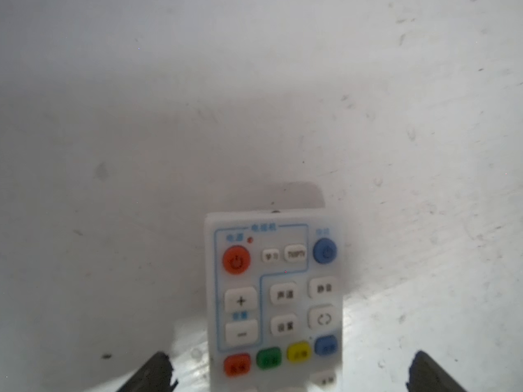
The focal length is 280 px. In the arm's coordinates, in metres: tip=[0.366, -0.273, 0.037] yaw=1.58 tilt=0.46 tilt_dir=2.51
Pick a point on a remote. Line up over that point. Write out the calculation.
Remote: pixel (276, 328)
Spot straight below the gripper: (285, 366)
Error right in the picture ≈ -0.004 m
Error up in the picture ≈ 0.013 m
Picture right, in the arm's axes = (cos(yaw), sin(yaw)) = (cos(1.58), sin(1.58)) = (-0.009, 1.000)
Picture up, in the arm's axes = (-sin(yaw), cos(yaw)) = (-1.000, -0.009)
Move = error right × picture right + error up × picture up = -0.004 × (-0.009, 1.000) + 0.013 × (-1.000, -0.009) = (-0.013, -0.004) m
Goal = tip + move = (0.366, -0.273) + (-0.013, -0.004) = (0.353, -0.277) m
Distance to move = √((-0.013)² + (-0.004)²) = 0.014 m
Lined up already (within 0.02 m)? 0.014 < 0.02, so yes
